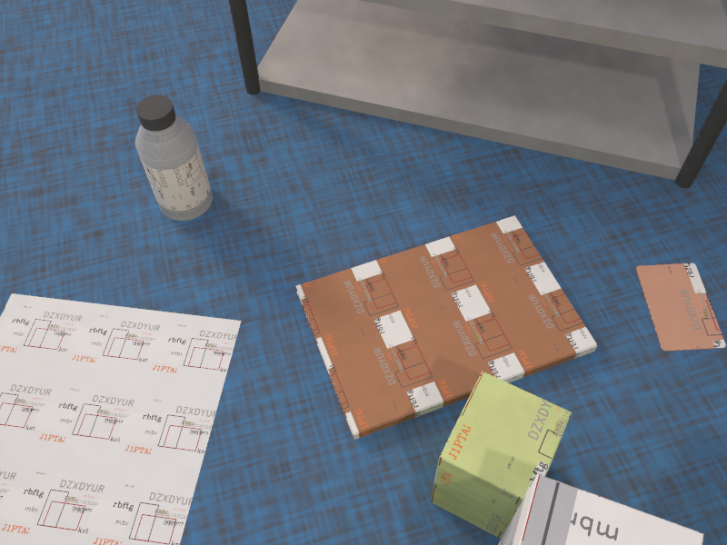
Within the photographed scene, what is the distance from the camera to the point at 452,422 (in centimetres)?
57.1

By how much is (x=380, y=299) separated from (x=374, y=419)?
0.360 ft

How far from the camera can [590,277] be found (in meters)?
0.645

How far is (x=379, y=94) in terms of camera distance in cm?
75.8

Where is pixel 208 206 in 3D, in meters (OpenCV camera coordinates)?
(-0.149, -0.063, 0.696)

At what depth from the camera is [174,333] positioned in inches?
24.40

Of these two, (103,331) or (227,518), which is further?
(103,331)

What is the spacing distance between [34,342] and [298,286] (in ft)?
0.750

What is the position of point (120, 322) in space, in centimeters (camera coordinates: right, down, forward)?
(-21.1, 4.3, 62.7)

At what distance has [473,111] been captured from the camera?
2.432 feet

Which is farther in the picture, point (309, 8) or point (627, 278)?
point (309, 8)

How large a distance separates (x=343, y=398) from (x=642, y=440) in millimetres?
234

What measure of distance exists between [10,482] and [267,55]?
49.5 centimetres

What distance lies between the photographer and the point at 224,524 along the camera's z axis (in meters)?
0.530

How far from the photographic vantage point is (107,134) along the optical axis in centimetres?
75.5

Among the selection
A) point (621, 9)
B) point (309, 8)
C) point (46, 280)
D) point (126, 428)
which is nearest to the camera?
point (126, 428)

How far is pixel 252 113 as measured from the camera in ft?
2.523
